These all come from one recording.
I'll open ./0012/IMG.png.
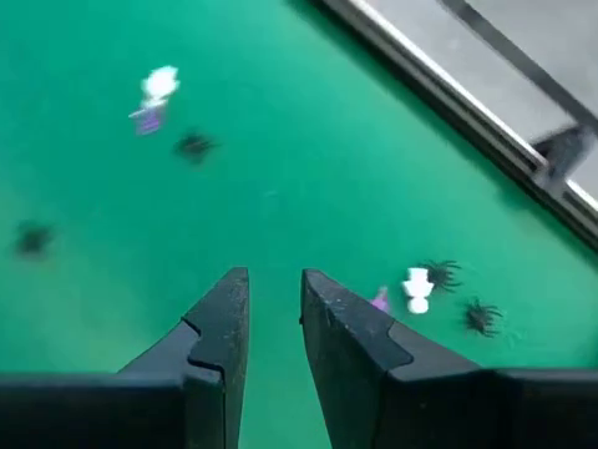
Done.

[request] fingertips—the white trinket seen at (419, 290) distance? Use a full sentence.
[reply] From the end effector fingertips to the white trinket seen at (419, 290) it is 25.1 centimetres.
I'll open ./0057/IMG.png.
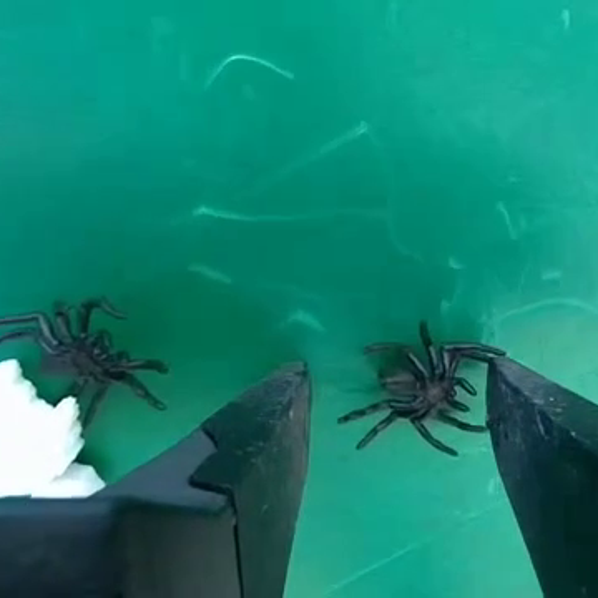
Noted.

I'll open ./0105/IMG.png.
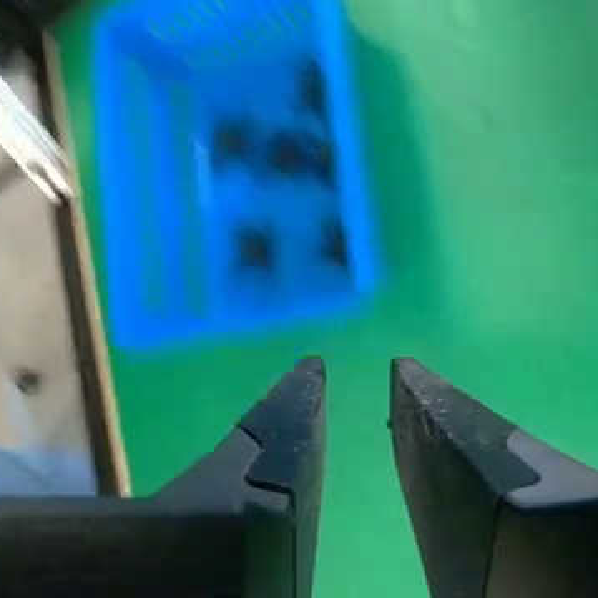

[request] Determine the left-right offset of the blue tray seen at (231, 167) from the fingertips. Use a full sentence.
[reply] The left-right offset of the blue tray seen at (231, 167) with respect to the end effector is 5.3 centimetres left.
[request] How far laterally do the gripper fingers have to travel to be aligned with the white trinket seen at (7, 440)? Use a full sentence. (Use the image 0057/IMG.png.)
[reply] Relative to the jaws, the side-to-side position of the white trinket seen at (7, 440) is 7.2 centimetres left.
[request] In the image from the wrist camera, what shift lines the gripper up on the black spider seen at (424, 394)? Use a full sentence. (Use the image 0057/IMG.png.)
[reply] Lining the jaws up with the black spider seen at (424, 394) requires a translation of 0.3 centimetres right and 0.3 centimetres down.
